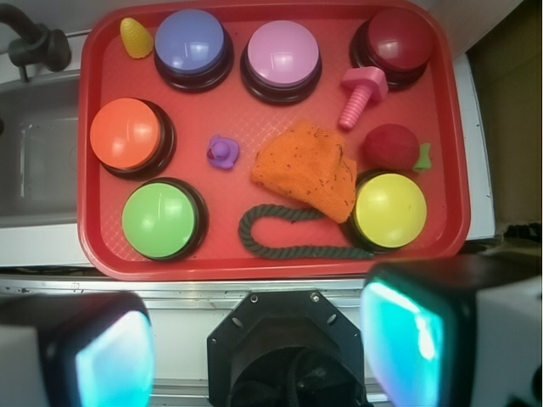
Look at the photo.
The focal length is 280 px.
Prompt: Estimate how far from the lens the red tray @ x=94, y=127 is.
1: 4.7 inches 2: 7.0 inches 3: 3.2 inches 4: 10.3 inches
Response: 4

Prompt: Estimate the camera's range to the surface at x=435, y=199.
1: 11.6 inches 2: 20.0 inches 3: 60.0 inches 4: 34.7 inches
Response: 1

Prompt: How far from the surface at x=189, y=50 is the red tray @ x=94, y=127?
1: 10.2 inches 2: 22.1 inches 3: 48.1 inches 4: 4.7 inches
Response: 4

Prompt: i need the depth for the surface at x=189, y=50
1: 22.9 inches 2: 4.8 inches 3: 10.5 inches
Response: 3

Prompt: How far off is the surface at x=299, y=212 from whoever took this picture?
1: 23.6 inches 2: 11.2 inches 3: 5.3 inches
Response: 2

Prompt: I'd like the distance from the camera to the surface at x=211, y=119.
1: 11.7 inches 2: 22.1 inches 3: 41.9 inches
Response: 1

